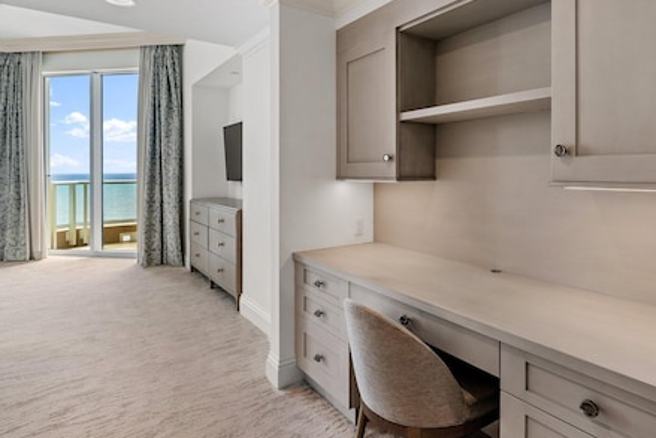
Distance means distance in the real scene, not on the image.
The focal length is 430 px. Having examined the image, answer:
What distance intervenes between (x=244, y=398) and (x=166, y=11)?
2485 millimetres

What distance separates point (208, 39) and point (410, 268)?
2598 mm

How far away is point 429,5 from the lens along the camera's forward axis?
188cm

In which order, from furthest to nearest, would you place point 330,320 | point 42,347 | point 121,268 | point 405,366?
1. point 121,268
2. point 42,347
3. point 330,320
4. point 405,366

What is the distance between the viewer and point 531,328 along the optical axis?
1.29 metres

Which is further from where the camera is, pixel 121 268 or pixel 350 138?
pixel 121 268

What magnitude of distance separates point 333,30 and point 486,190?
1.38 meters

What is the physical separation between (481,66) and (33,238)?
6484mm

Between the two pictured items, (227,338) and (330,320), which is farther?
(227,338)

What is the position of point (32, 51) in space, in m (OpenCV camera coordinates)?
(-4.00, -2.31, 6.09)

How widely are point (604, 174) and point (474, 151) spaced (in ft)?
2.82

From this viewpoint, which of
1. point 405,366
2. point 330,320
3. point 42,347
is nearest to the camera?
point 405,366

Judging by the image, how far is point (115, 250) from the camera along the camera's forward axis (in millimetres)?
6383

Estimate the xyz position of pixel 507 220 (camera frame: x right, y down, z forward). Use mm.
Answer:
(843, 4, 1929)

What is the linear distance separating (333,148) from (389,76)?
0.63 m

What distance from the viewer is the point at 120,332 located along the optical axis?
3.61 metres

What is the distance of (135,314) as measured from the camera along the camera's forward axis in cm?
402

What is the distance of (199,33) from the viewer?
333 centimetres

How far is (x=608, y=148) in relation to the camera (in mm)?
1233

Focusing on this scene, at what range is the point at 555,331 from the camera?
1251 mm

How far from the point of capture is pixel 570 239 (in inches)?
65.6

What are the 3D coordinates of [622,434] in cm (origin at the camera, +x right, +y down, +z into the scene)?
(73, 53, 104)

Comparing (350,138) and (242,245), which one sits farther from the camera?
(242,245)
